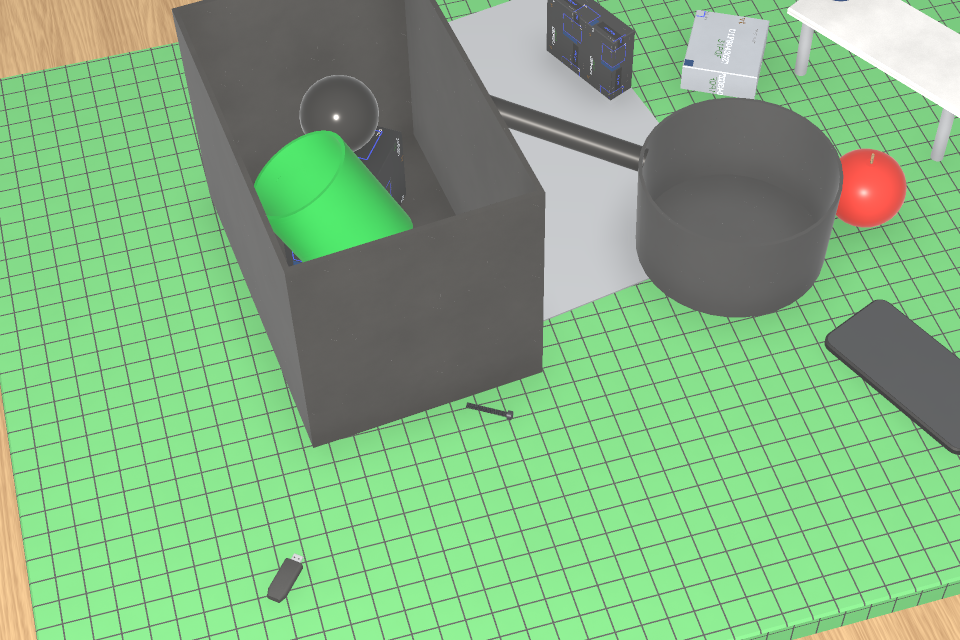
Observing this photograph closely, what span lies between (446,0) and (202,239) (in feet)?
1.235

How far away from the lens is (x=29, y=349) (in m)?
1.480

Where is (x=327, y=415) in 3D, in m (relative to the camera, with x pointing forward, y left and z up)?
(1.385, 0.120, -0.075)

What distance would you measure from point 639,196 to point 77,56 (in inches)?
54.44

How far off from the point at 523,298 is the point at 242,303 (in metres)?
0.276

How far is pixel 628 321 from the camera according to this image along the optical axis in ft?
4.880

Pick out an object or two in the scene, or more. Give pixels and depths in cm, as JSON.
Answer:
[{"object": "pot", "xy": [720, 196], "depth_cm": 156.6}, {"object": "bolt", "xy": [491, 410], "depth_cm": 142.6}]

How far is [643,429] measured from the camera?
1418 millimetres

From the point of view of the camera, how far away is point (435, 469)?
4.587 ft

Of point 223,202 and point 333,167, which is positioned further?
point 223,202

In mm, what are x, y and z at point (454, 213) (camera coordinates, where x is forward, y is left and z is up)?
(1561, 23, 95)

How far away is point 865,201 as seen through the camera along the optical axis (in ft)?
4.931

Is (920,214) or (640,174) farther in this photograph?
(920,214)

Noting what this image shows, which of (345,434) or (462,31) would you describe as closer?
(345,434)

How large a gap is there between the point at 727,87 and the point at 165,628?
2.386 ft

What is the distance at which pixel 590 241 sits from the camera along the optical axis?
154.1 cm

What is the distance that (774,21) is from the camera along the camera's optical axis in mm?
1715

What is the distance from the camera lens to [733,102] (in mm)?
1515
